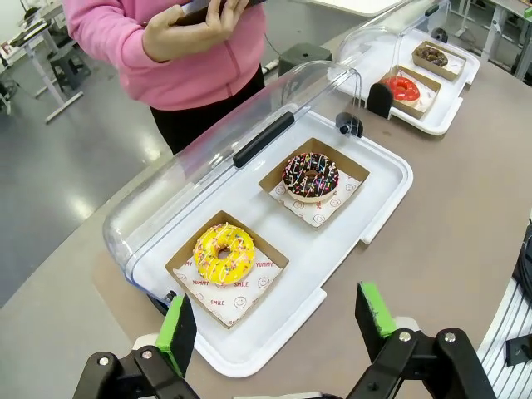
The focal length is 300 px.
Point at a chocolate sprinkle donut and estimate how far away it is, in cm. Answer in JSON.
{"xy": [427, 53], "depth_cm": 67.6}
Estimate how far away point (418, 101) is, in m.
0.609
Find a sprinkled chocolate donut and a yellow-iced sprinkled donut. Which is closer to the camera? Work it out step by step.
Sprinkled chocolate donut: pixel (311, 174), depth ≈ 48.7 cm
Yellow-iced sprinkled donut: pixel (222, 272), depth ≈ 42.1 cm
Compare the depths: 42.1 < 48.7
Closer to the camera: yellow-iced sprinkled donut
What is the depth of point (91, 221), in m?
1.605
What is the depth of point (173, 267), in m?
0.449
